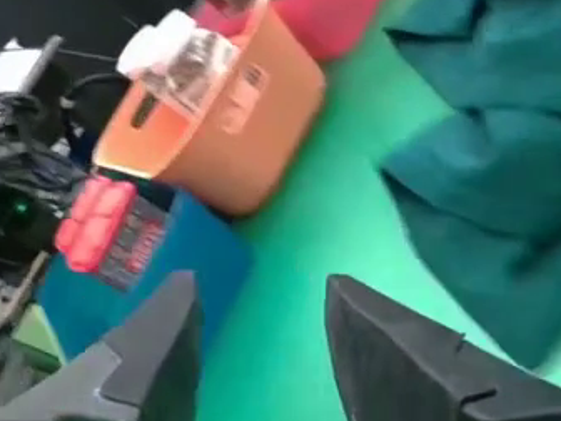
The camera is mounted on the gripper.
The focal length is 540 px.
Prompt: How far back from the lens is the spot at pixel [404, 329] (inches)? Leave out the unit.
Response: 3.2

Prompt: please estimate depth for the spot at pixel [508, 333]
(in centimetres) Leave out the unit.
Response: 20.0

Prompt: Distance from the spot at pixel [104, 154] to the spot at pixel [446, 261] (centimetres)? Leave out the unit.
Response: 36.2

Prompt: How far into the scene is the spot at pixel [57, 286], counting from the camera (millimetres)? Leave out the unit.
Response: 457

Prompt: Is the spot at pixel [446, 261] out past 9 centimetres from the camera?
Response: Yes

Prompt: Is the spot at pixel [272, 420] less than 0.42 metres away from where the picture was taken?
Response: Yes

